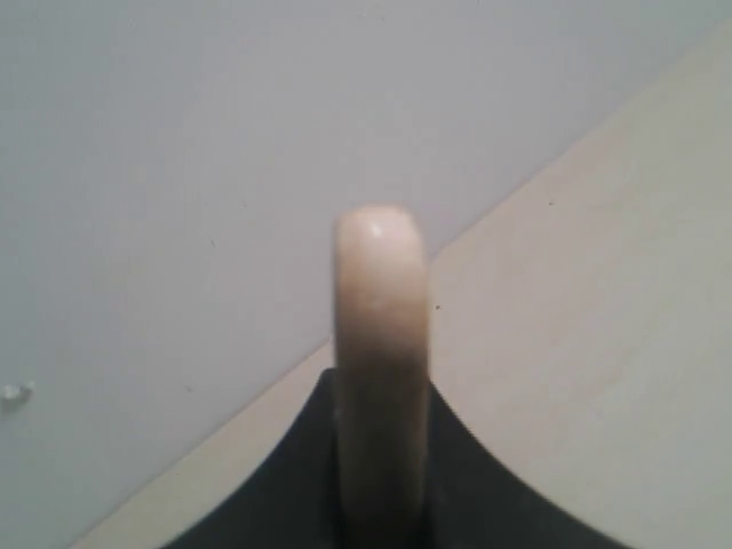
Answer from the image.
**Guess how far the surface at <456, 82> is from the lens. Tell me briefly.**
The surface at <456, 82> sits about 421 millimeters away.

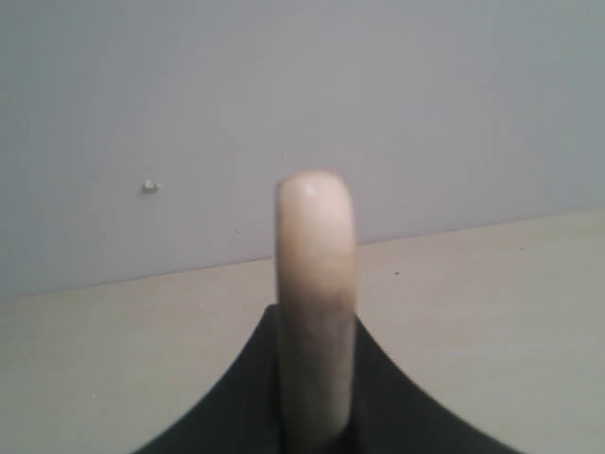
**Guess how far the surface at <205, 230> is from the lens. Tell me briefly.**
The surface at <205, 230> sits about 577 millimeters away.

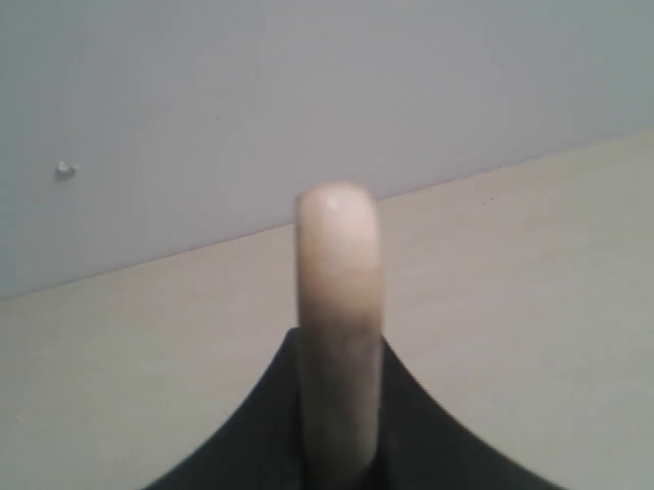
**Guess how far the surface at <468, 451> is from the lens. Tell me briefly.**
The surface at <468, 451> sits about 70 millimeters away.

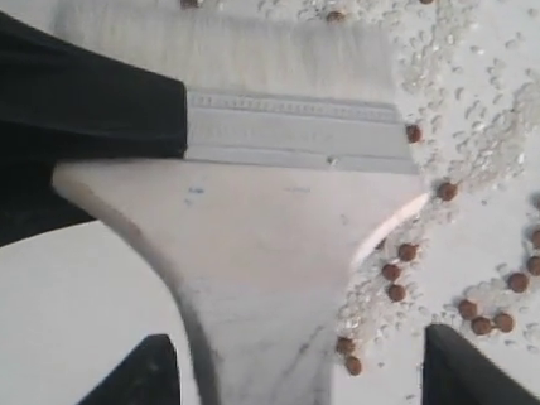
**Guess how far the surface at <125, 179> is from the lens. Tell me briefly.**
The surface at <125, 179> sits about 133 millimeters away.

